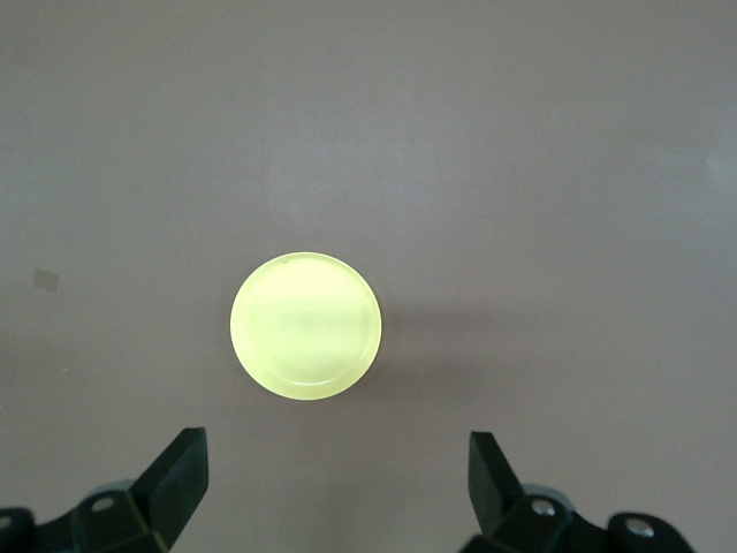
From where this photo was taken, how far away is the surface at (424, 324)? around 0.568m
Measure the straight-line distance from the surface at (580, 427) to the surface at (424, 324). around 0.250m
When you look at this picture and think about how far things are from the camera, which would you say is nearer, the surface at (187, 505) or the surface at (506, 51)? the surface at (187, 505)
